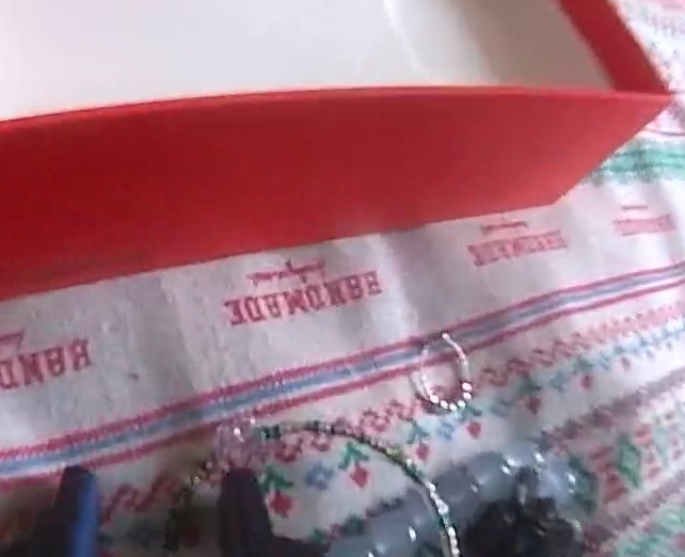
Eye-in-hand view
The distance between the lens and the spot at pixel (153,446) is 12 cm.
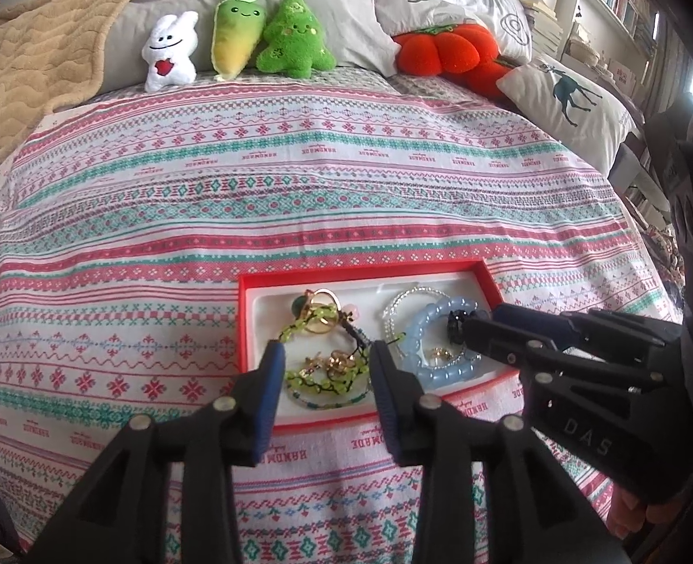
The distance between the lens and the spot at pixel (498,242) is 29 cm.
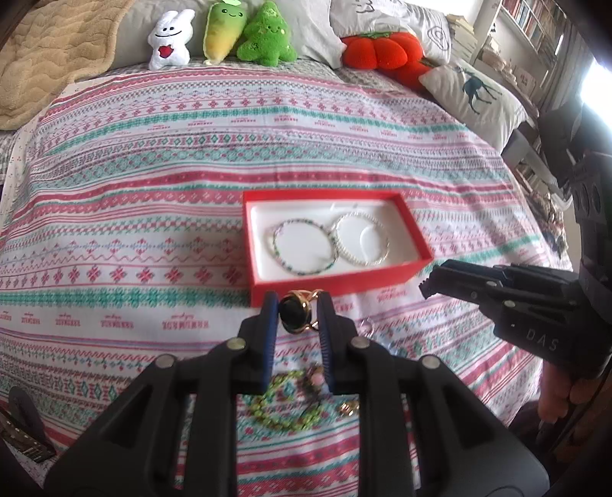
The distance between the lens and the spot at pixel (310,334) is 20 cm.
